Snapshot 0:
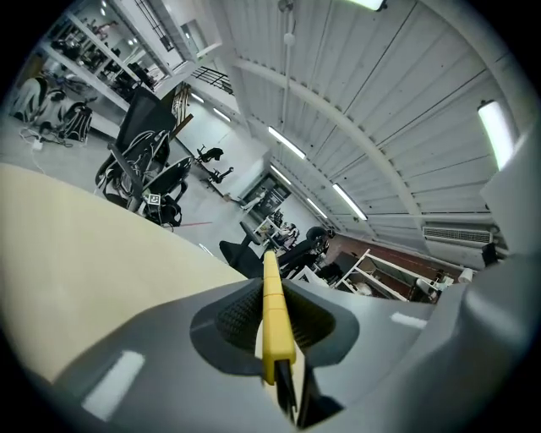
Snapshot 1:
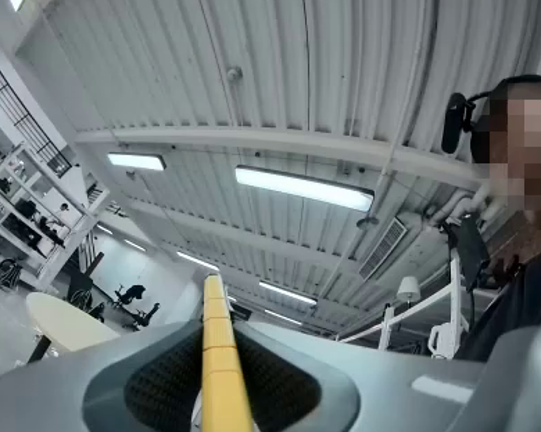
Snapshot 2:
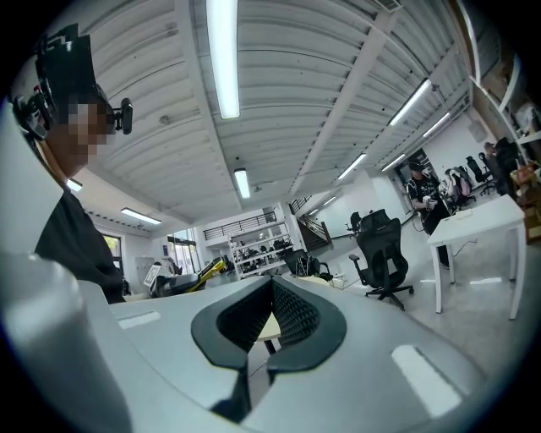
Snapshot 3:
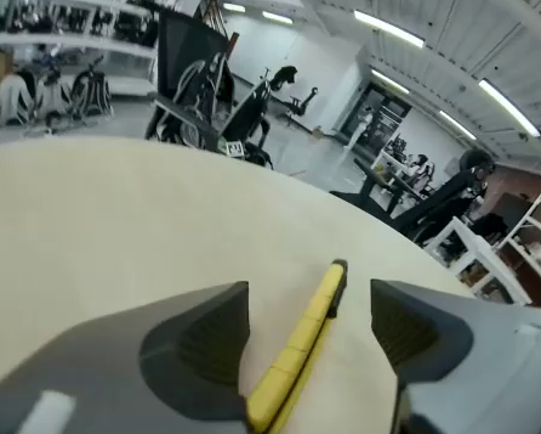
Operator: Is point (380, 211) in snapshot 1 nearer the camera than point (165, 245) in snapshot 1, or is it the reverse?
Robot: point (380, 211) in snapshot 1
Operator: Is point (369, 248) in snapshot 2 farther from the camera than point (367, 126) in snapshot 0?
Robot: no
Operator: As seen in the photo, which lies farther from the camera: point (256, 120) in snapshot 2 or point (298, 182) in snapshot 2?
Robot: point (298, 182) in snapshot 2
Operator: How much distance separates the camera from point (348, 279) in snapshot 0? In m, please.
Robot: 2.58 m
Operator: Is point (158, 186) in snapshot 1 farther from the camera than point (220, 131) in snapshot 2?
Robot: yes
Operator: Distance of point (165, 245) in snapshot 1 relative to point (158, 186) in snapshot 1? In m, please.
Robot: 2.86 m
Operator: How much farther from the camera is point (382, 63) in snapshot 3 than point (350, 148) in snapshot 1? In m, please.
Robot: 1.71 m
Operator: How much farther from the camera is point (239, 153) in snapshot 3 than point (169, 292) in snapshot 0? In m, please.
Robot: 0.55 m
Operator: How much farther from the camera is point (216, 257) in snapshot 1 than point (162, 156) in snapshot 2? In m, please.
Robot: 3.85 m
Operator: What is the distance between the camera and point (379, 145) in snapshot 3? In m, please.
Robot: 4.47 m
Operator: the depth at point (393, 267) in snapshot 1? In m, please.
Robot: 2.39 m
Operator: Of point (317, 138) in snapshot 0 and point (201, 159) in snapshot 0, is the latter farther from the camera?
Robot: yes
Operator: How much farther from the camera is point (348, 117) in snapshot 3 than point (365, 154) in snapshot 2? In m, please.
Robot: 2.00 m
